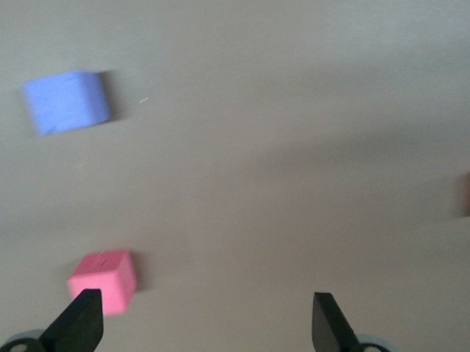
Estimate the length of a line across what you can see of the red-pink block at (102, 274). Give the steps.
Real span ~ 8.2 cm
Endpoints: (79, 262), (134, 292)
Span in the image = sqrt((134 - 79)**2 + (292 - 262)**2) = 63 px
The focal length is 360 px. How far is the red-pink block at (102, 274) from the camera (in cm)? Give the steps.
Distance from the camera = focal length * real span / span in the image = 360 * 8.2 / 63 = 46.9 cm
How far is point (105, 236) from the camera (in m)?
0.489
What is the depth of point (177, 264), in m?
0.505
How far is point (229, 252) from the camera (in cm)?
50.2
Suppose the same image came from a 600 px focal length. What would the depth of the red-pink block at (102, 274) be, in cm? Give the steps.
Distance from the camera = focal length * real span / span in the image = 600 * 8.2 / 63 = 78.1 cm
